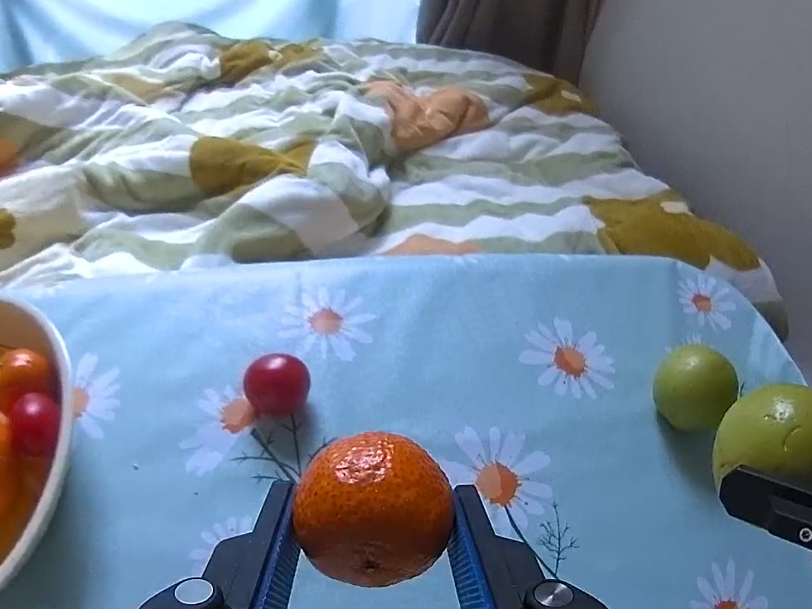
A grasp on the red cherry tomato at pixel (275, 381) requires a jaw opening of about three centimetres.
distance from the mandarin at pixel (371, 512) to the red cherry tomato at pixel (275, 381) is roughly fifteen centimetres
The scene depth at the mandarin at pixel (371, 512) is ten centimetres.
The physical width of the mandarin at pixel (371, 512) comes out to three centimetres.
